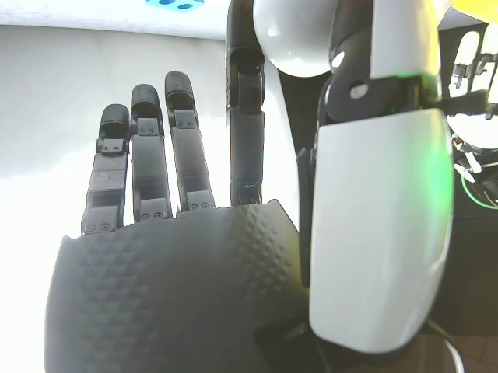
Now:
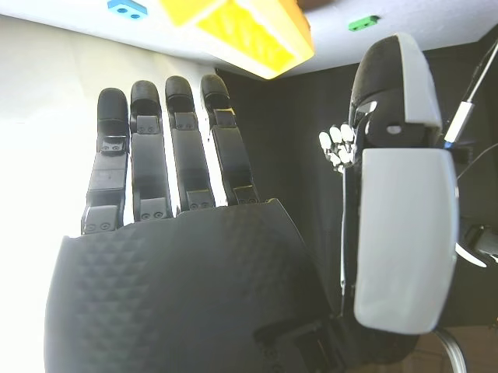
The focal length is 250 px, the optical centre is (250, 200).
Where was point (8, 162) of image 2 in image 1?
[46, 216]
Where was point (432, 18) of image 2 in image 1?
out of view
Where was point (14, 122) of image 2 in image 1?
[46, 166]
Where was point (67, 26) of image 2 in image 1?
[95, 25]
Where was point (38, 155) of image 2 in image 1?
[78, 202]
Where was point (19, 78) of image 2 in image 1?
[45, 108]
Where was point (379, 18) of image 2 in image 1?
out of view
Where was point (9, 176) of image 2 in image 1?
[49, 233]
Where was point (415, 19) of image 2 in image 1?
out of view
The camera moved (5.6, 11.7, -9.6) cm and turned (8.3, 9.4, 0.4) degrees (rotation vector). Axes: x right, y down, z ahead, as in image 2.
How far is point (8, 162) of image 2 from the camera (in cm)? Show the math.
Match in image 1: (46, 216)
Lens distortion: too large to triangulate
Depth: about 33.9 cm
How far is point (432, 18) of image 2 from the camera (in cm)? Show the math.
Match in image 1: out of view, so can't triangulate
Depth: about 51.5 cm
